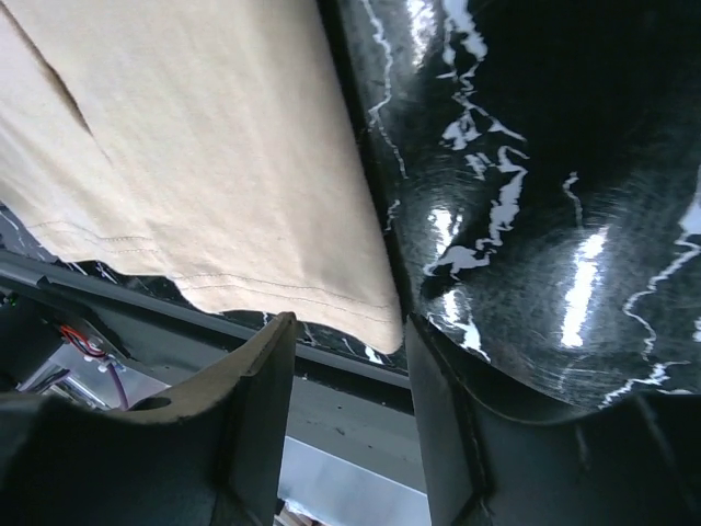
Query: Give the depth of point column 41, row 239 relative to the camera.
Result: 9.9 inches.
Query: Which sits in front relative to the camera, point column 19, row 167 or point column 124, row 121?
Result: Point column 124, row 121.
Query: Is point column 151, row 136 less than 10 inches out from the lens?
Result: Yes.
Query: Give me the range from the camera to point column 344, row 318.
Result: 6.5 inches.
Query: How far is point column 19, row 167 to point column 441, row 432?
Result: 9.0 inches.
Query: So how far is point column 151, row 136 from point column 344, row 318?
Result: 3.7 inches.
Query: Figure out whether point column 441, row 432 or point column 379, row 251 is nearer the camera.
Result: Point column 441, row 432.
